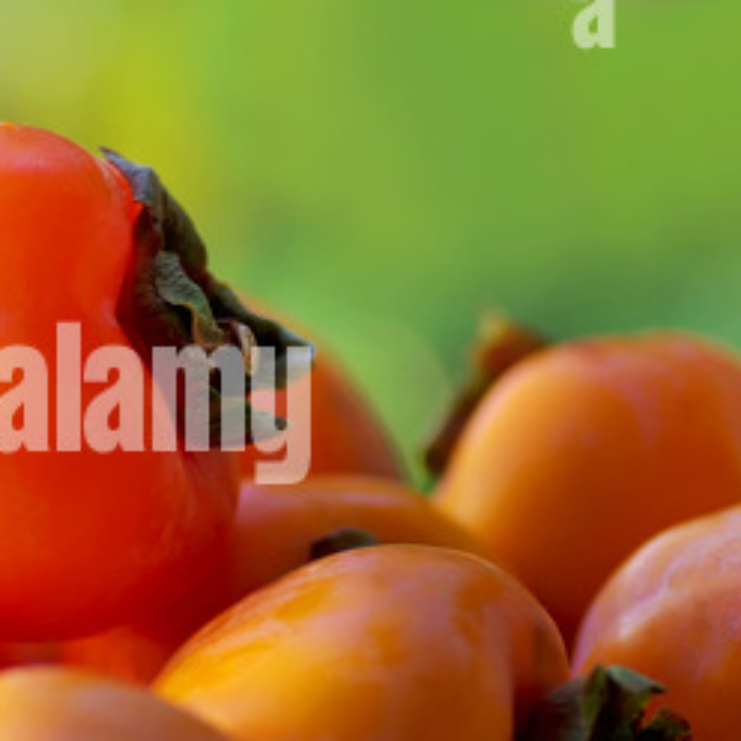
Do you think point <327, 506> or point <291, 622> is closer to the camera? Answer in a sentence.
Point <291, 622> is closer to the camera.

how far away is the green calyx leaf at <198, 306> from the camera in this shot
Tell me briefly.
Roughly 0.355 m.

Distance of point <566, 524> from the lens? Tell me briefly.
0.458 m from the camera.

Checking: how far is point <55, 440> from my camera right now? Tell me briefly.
Approximately 0.341 m.

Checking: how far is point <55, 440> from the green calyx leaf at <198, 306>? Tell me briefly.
Roughly 0.031 m in a straight line.

